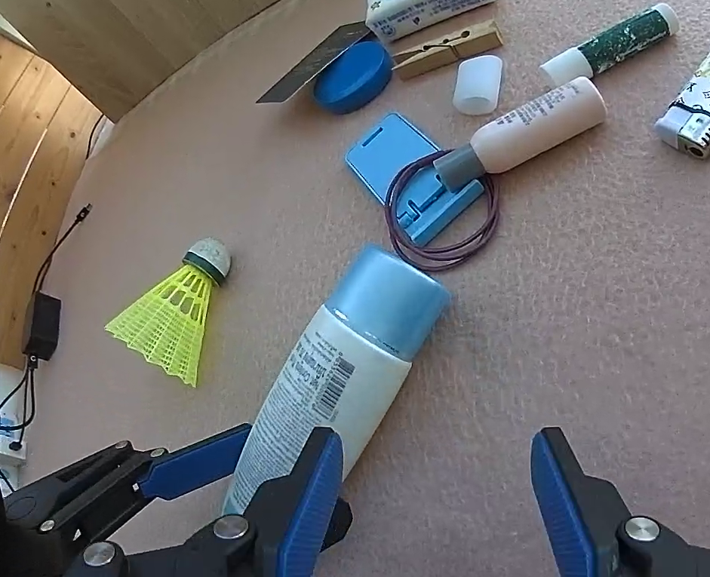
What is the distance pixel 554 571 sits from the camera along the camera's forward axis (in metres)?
0.118

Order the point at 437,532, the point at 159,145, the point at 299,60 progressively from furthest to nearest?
the point at 159,145 → the point at 299,60 → the point at 437,532

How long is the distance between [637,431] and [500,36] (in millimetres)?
196

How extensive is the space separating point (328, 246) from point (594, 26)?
6.73 inches

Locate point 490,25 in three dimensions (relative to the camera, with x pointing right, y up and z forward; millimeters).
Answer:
(63, 136, 203)

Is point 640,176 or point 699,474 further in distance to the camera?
point 640,176

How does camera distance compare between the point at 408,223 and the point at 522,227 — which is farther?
the point at 408,223

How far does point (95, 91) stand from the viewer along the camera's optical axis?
1.791ft

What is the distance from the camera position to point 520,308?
0.157 meters

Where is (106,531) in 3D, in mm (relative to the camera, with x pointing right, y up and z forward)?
(-89, -79, 128)

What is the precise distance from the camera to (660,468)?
0.110 meters

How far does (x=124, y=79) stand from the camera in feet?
1.717

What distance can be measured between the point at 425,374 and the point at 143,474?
11.5cm

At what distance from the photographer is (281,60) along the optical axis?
13.34 inches

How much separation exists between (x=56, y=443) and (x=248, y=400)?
311 mm

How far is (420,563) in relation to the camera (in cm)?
14.6

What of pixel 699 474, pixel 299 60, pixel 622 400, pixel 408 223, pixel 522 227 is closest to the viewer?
pixel 699 474

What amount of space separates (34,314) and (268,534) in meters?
0.510

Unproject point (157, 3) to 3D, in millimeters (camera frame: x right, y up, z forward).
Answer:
(-235, 318, 420)

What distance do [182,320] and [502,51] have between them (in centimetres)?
21.5

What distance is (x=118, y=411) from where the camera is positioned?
1.012ft

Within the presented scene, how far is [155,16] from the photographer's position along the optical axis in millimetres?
436

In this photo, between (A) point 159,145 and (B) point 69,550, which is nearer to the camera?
(B) point 69,550
